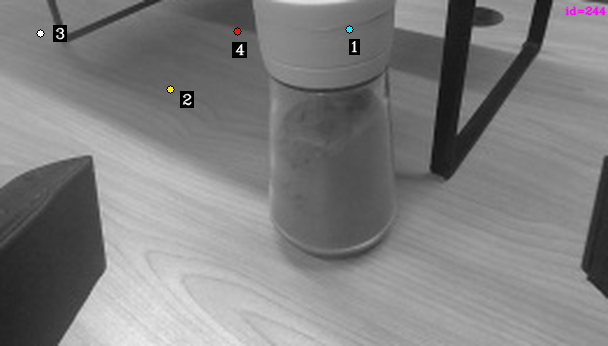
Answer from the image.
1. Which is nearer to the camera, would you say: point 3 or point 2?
point 2
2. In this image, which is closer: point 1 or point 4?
point 1
